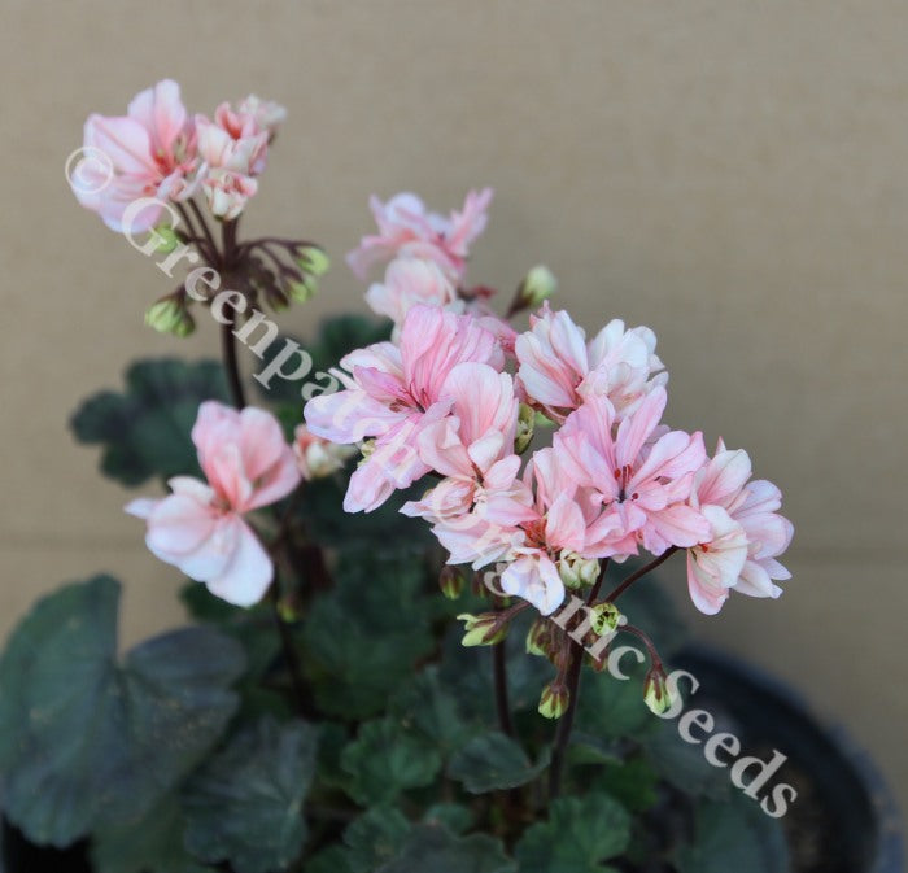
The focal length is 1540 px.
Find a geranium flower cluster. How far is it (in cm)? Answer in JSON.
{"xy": [492, 414], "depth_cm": 30.9}
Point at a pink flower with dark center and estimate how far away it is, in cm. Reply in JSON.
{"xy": [222, 502], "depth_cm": 35.9}
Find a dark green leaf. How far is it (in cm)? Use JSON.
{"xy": [149, 419], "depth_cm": 47.8}
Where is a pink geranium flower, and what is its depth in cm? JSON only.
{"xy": [397, 398], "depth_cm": 32.0}
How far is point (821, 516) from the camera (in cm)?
55.0
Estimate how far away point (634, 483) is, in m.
0.31
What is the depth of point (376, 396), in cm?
31.9
